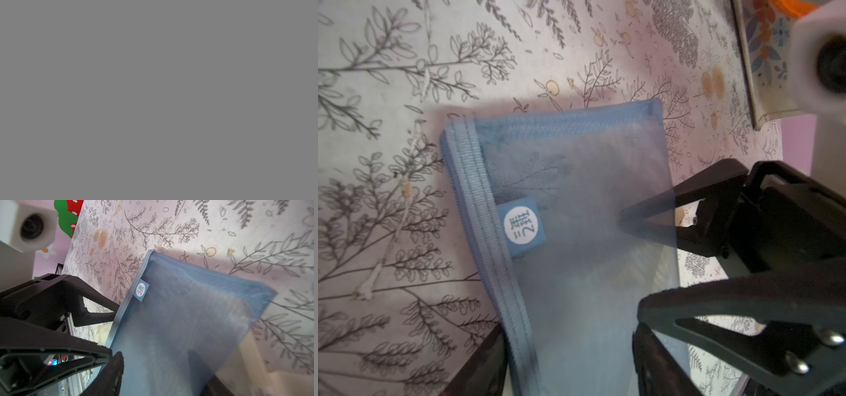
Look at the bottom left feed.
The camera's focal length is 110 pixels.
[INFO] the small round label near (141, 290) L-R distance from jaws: Left 0.7 inches
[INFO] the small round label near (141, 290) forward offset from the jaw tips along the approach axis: 2.6 inches
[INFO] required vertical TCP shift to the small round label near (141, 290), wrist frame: Up 1.3 inches
